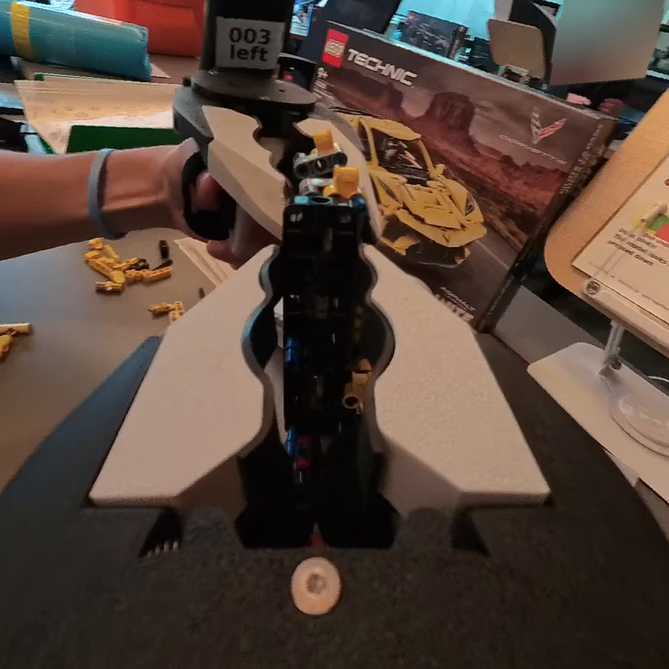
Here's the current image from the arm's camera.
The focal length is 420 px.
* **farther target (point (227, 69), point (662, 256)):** point (662, 256)
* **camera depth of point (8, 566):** 5.7 centimeters
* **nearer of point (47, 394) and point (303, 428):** point (303, 428)
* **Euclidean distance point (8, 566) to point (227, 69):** 26.7 centimeters
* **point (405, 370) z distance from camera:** 8.6 centimeters
